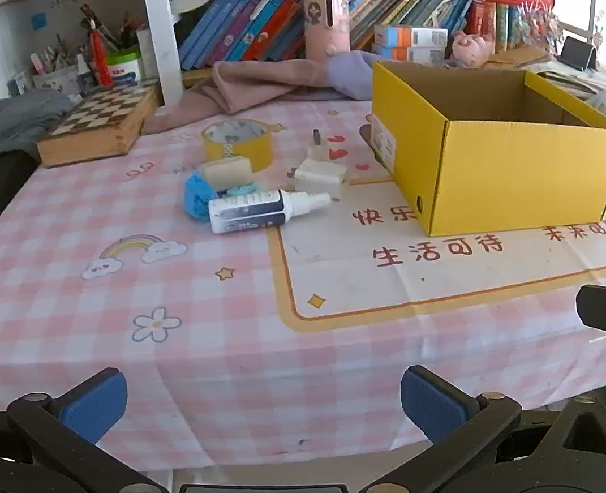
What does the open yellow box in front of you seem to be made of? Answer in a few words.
Cardboard
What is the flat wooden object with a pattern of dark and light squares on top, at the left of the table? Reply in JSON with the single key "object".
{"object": "chessboard case"}
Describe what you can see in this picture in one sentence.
A table with a pink and white checked cover holds an open yellow box, a roll of tape, a white bottle with a dark label and a chessboard case, with a row of books behind and black gripper fingers with blue pads at the bottom.
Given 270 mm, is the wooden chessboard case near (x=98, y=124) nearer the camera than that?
No
